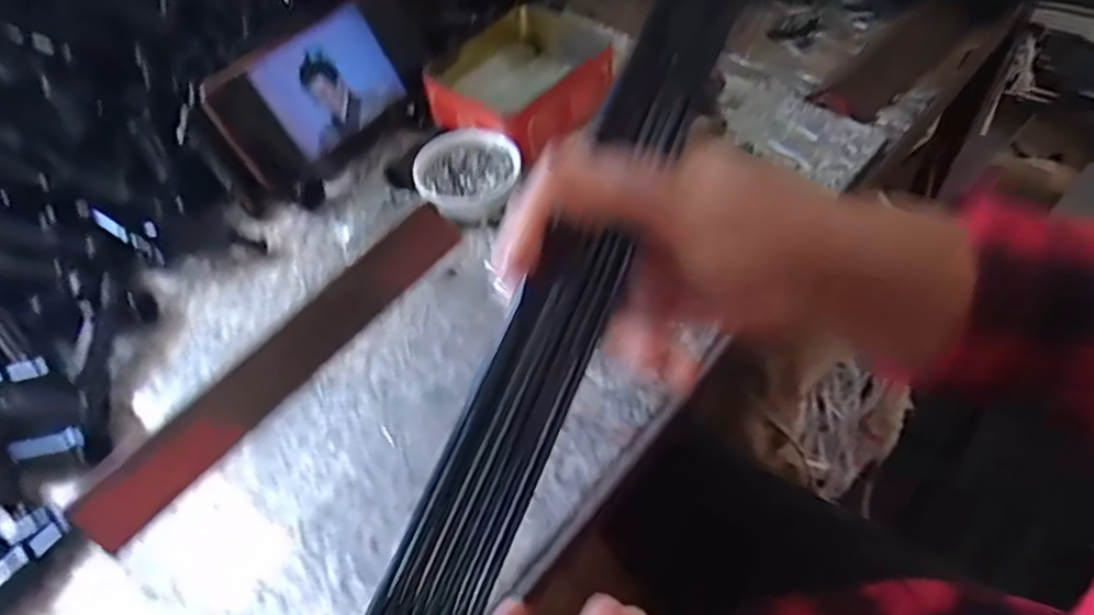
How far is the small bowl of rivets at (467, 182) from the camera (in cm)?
46.9
